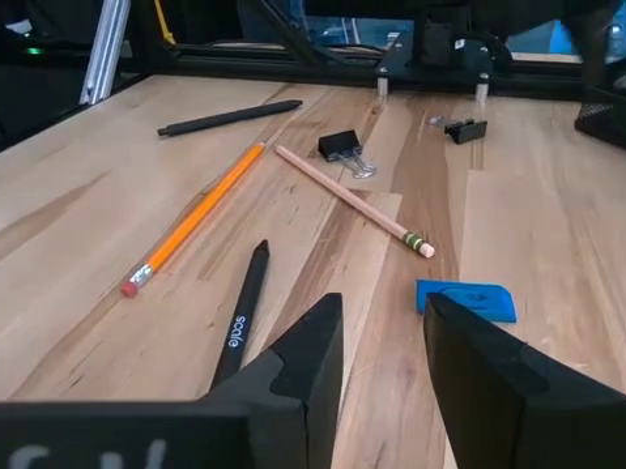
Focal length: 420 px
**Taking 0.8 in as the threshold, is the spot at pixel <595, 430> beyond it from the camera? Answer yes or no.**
Yes

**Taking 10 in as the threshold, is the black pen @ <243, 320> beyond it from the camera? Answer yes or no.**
No

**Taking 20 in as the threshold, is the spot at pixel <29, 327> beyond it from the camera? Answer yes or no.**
No

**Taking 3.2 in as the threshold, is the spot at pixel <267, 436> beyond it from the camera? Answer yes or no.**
No

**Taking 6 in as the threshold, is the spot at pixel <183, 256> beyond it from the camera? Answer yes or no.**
Yes

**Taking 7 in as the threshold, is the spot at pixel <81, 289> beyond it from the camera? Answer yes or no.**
Yes

